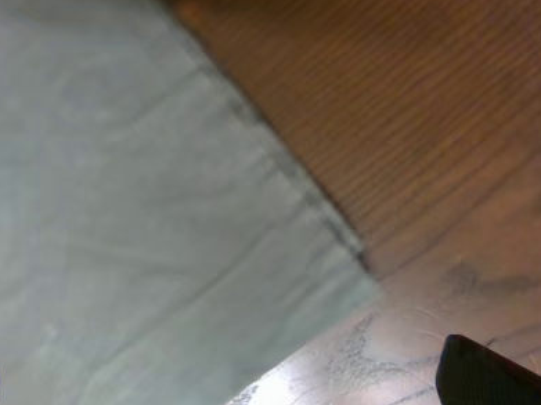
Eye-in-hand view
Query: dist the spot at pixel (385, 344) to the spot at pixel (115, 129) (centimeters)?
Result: around 19 cm
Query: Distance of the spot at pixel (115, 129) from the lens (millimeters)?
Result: around 230 mm
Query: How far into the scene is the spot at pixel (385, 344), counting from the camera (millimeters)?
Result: around 261 mm
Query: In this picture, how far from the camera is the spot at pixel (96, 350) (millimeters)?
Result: around 251 mm
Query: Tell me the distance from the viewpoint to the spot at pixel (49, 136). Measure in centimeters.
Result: around 23 cm
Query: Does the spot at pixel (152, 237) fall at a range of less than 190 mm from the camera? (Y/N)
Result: N
